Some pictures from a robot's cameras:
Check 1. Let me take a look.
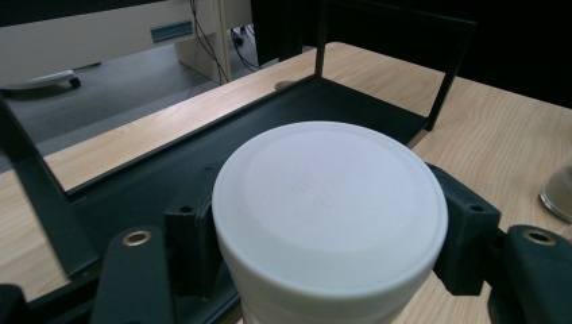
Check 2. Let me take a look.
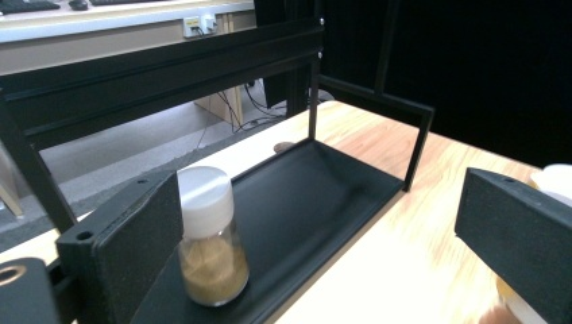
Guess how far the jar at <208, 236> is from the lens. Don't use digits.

twenty-four centimetres

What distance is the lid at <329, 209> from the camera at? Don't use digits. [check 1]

seven centimetres

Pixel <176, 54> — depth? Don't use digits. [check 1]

two hundred twenty-nine centimetres

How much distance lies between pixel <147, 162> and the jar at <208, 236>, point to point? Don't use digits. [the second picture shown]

one hundred sixty-one centimetres

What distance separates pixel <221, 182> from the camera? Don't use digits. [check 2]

twenty-four centimetres

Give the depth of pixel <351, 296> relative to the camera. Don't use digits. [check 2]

thirty-one centimetres

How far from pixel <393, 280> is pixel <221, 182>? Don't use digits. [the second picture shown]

twenty-two centimetres

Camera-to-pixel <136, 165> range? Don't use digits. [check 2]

one hundred sixty-five centimetres

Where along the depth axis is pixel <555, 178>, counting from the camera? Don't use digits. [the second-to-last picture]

thirty centimetres

